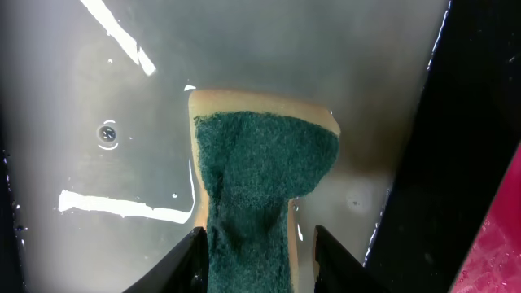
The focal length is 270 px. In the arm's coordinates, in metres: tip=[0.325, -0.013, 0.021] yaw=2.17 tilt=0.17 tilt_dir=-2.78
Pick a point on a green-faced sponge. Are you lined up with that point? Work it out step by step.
Green-faced sponge: at (260, 163)
Spot straight below the gripper: (258, 240)
Gap right in the picture ≈ 0.000 m
Gap up in the picture ≈ 0.030 m
Picture right, in the arm's axes = (cos(yaw), sin(yaw)) = (cos(2.17), sin(2.17)) = (-0.564, 0.826)
Picture up, in the arm's axes = (-sin(yaw), cos(yaw)) = (-0.826, -0.564)
Move = gap right × picture right + gap up × picture up = 0.000 × (-0.564, 0.826) + 0.030 × (-0.826, -0.564) = (-0.025, -0.017) m
New position = tip + move = (0.325, -0.013) + (-0.025, -0.017) = (0.300, -0.030) m
Length of the move = √((-0.025)² + (-0.017)²) = 0.030 m
Lined up (within 0.02 m)? 0.030 ≥ 0.02, so no
